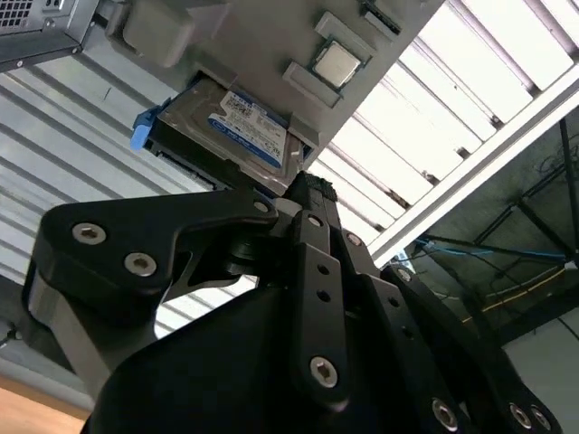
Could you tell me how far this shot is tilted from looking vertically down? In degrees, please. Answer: 32
